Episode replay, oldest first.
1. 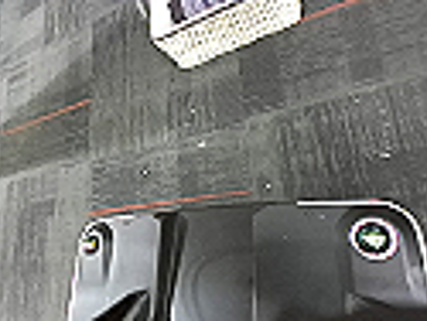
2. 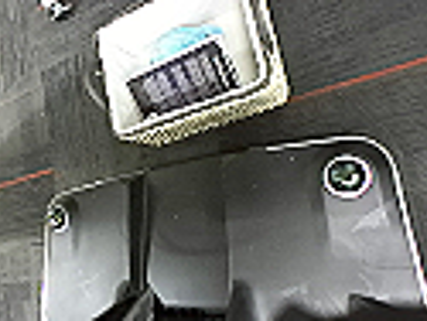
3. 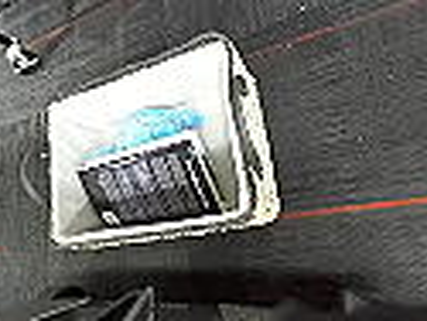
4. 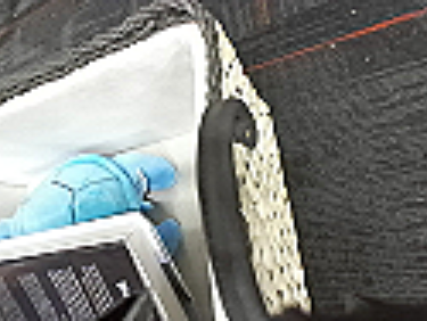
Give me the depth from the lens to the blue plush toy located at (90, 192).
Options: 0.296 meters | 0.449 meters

0.296 meters

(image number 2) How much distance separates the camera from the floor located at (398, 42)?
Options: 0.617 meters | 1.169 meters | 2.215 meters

0.617 meters

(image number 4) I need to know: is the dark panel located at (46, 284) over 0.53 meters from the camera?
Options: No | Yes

No

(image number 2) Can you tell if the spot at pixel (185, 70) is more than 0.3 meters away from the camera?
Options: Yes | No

Yes

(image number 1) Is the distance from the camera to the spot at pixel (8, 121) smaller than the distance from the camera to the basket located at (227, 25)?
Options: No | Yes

No

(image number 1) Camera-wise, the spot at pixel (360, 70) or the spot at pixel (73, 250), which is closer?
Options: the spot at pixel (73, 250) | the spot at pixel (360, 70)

the spot at pixel (360, 70)

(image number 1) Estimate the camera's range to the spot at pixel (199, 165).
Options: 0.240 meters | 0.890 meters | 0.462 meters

0.890 meters

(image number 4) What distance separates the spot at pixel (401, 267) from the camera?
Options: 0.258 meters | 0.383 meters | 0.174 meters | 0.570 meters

0.258 meters

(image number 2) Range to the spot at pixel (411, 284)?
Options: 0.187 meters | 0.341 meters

0.341 meters

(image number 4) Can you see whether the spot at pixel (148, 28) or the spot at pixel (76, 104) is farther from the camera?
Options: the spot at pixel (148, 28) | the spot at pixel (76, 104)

the spot at pixel (76, 104)

